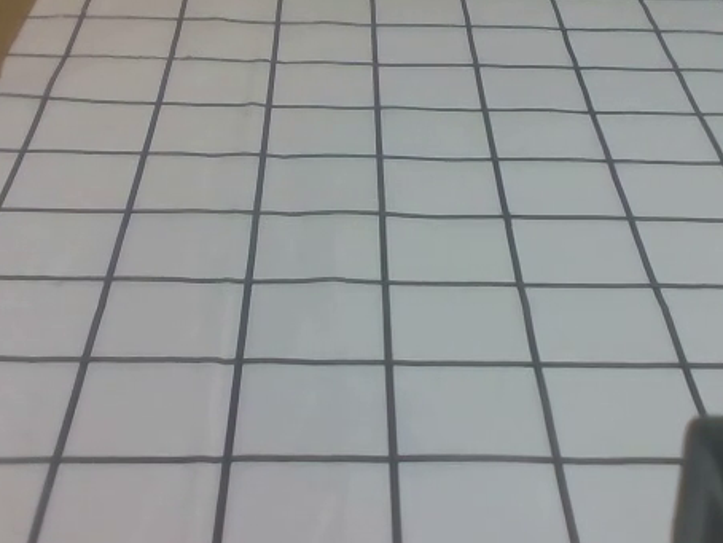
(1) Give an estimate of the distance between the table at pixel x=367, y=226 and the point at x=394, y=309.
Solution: 4.7 cm
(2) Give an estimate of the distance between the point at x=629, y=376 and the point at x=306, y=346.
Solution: 10.4 cm
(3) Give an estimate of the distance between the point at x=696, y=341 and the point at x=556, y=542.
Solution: 9.8 cm
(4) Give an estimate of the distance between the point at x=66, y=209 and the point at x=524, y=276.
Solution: 17.2 cm
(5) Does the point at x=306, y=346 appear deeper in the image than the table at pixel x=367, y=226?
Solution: no
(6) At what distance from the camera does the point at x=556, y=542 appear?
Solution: 25.6 cm
